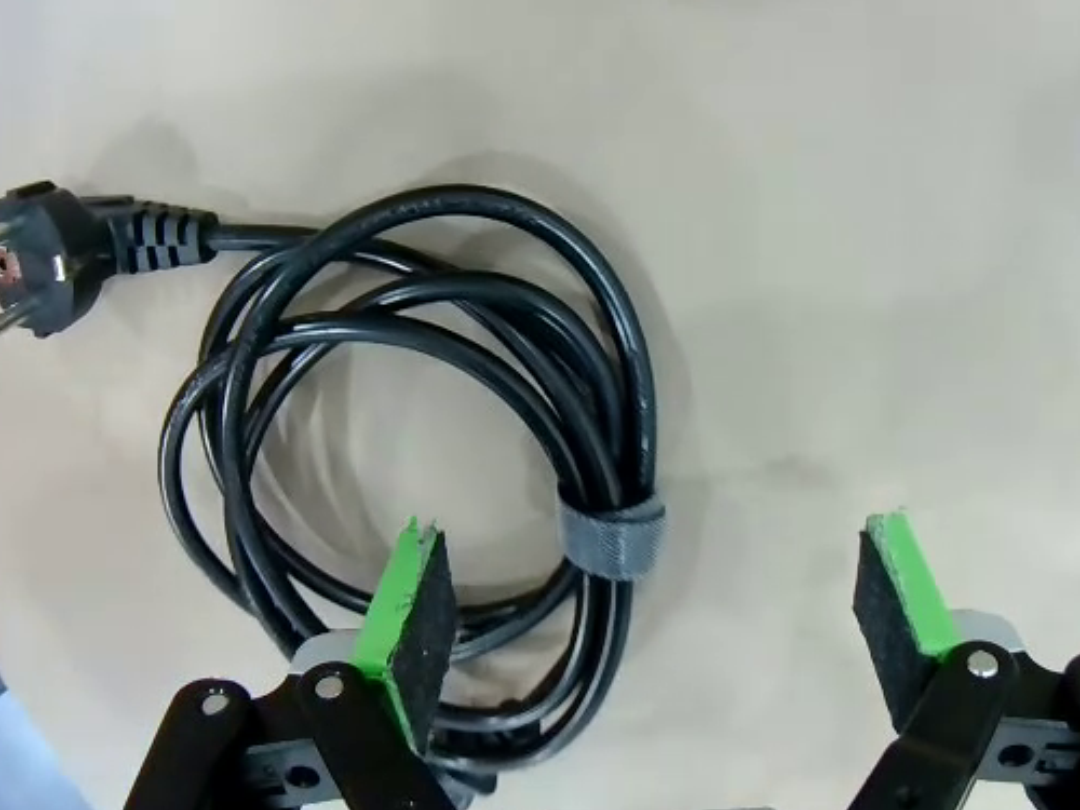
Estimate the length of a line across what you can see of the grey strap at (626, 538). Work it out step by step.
Real span ~ 1.9 cm
Edges: (565, 547), (661, 534)
Span in pixels = sqrt((661 - 565)**2 + (547 - 534)**2) = 97 px
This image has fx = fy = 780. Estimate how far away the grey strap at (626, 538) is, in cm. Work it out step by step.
Depth = focal length * real span / span in pixels = 780 * 1.9 / 97 = 15.3 cm
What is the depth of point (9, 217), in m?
0.13
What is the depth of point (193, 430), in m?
0.17
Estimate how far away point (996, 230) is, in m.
0.15
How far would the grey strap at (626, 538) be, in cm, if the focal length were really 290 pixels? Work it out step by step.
Depth = focal length * real span / span in pixels = 290 * 1.9 / 97 = 5.7 cm
